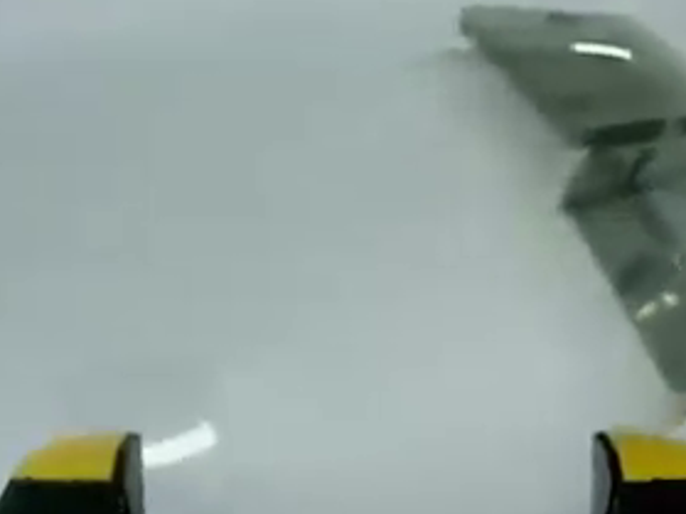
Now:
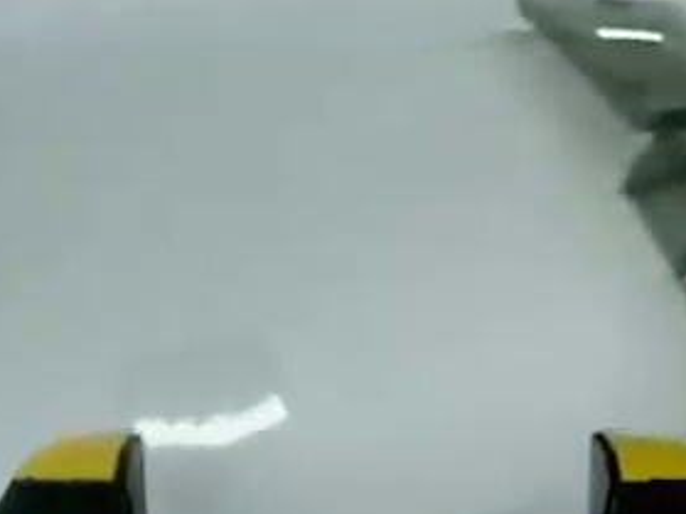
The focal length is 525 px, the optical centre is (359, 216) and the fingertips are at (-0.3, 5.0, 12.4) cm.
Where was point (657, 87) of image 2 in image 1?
[599, 102]
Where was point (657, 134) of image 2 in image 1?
[593, 149]
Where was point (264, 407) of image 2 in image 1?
[239, 422]
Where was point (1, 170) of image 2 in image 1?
out of view
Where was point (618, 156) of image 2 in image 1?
[556, 172]
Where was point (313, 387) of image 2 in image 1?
[285, 404]
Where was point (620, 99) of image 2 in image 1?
[559, 116]
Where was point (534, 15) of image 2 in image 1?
[475, 35]
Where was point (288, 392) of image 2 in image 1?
[262, 408]
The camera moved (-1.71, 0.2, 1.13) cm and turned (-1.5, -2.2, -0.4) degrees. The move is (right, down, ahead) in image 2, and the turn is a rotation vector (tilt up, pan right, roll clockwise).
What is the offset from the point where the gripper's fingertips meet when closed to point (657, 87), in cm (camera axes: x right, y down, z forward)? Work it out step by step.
Same point in image 1: (599, 102)
Lens distortion: too large to triangulate
Depth by eye ≈ 26.0 cm
Right of the camera ≈ 17.1 cm
Down from the camera ≈ -7.4 cm
From the fingertips = (right, down, depth) - fingertips = (17.1, -7.4, 26.0) - (-0.3, 5.0, 12.4) = (17.4, -12.4, 13.6) cm
Between the fingers? no
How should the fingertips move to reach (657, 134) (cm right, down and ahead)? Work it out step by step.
Same point in image 1: (593, 149)
Lens distortion: too large to triangulate
Depth by eye ≈ 21.0 cm
Right of the camera ≈ 13.6 cm
Down from the camera ≈ -3.8 cm
From the fingertips = (right, down, depth) - fingertips = (13.6, -3.8, 21.0) - (-0.3, 5.0, 12.4) = (13.9, -8.8, 8.6) cm
Between the fingers? no
